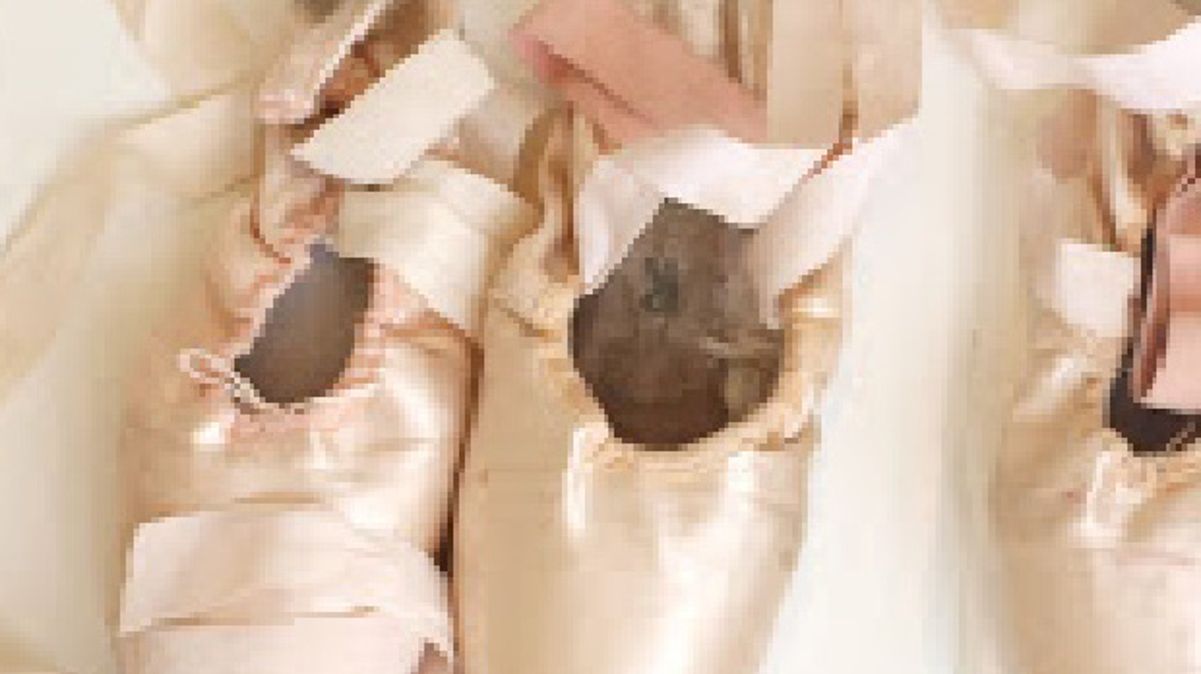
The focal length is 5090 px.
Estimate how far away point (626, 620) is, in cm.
114.4
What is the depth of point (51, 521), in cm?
121.9
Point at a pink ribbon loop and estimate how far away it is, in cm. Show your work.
Pixel: (1194, 308)
Endpoints: (1190, 413), (1196, 175)
Size in the image = √((1196 - 1190)² + (413 - 175)²) = 238 px
Real size ≈ 5.4 cm
Distance from the camera = focal length · real size / size in the image = 5090 · 5.4 / 238 = 115.5 cm
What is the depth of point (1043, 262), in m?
1.175
